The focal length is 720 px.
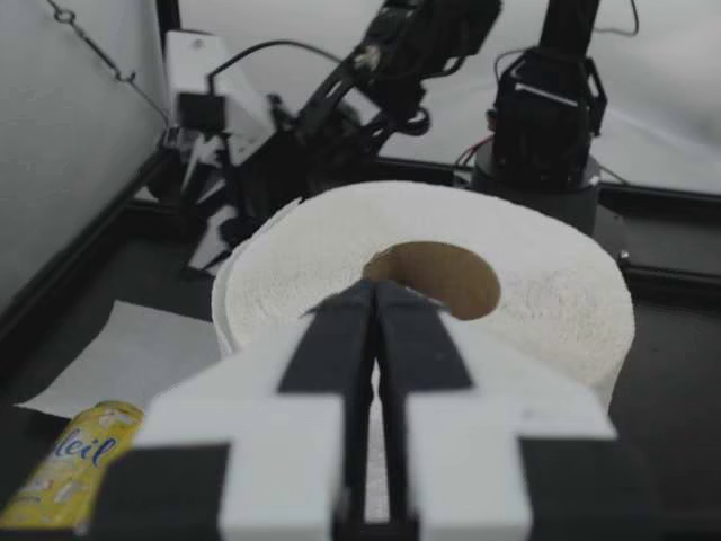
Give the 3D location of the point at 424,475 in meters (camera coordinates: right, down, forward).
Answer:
(0.003, 0.017, 0.060)

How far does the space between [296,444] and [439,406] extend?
15mm

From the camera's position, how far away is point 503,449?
0.207 ft

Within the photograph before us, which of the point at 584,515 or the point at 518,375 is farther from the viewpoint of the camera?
the point at 518,375

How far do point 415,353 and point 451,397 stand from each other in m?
0.012

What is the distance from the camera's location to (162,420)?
0.067 m

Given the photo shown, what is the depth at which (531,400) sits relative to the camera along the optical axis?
2.80 inches

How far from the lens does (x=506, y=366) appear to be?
7.9 cm

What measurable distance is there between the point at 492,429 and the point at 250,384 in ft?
0.083

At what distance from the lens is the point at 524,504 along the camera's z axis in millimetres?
57

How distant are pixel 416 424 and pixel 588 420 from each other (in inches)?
0.64

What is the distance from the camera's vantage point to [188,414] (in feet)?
0.225

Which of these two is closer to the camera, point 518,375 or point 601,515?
point 601,515

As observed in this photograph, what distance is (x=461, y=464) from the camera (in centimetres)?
6.1

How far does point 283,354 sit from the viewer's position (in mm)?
82

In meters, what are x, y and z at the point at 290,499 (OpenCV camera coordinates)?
(-0.007, 0.018, 0.057)

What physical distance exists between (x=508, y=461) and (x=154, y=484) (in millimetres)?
30

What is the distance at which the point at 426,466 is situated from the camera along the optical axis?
0.061 metres

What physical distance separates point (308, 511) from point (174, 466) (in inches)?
0.50

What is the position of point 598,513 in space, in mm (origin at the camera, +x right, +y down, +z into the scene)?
(17, 19, 56)
